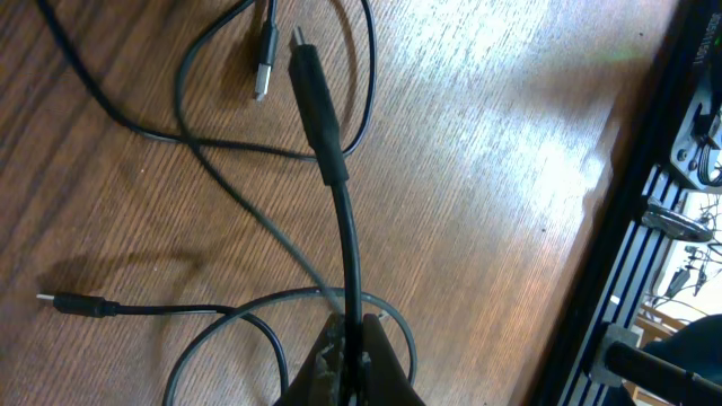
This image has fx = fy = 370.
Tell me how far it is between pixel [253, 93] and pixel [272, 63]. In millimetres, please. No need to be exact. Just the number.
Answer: 16
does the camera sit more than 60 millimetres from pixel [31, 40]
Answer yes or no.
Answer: yes
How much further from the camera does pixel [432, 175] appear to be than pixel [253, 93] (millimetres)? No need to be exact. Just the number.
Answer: 50
